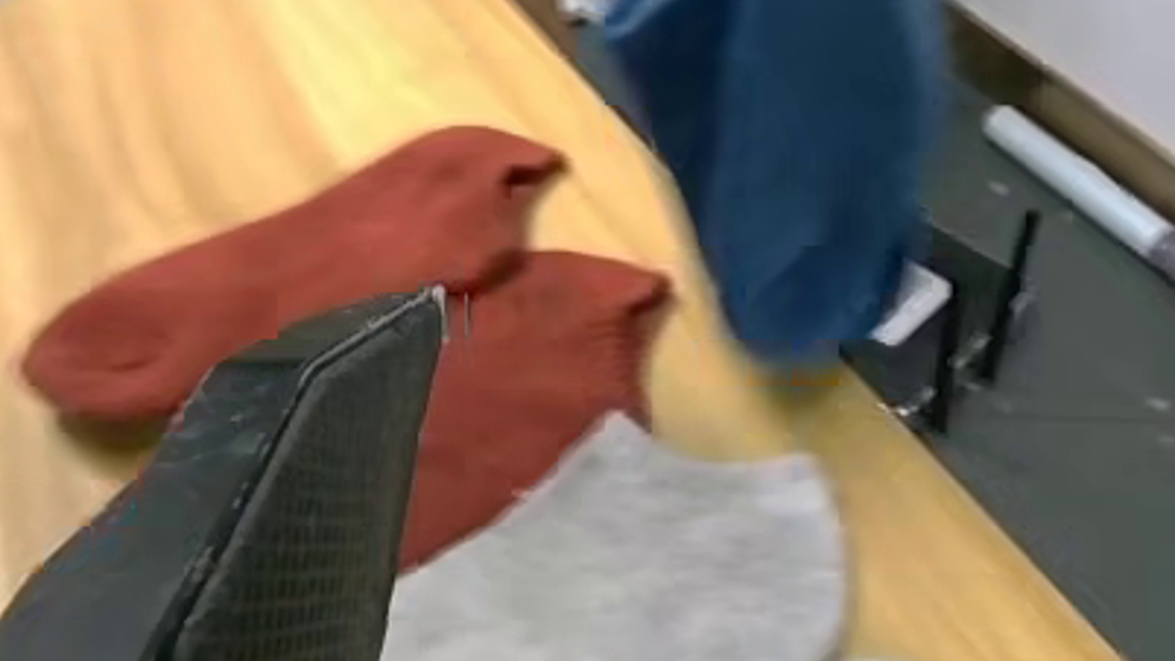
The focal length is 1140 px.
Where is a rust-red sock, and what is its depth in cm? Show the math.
Position in the image: (436, 214)
Edges: (47, 397), (560, 161)
Apparent size = √((560 - 47)² + (397 - 161)²) = 565 px
Actual size ≈ 18.4 cm
Distance from the camera = focal length · actual size / apparent size = 1140 · 18.4 / 565 = 37.1 cm
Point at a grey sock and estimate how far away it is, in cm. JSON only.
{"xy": [650, 601], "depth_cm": 29.5}
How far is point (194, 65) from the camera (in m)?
0.504
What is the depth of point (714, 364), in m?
0.361
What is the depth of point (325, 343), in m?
0.082
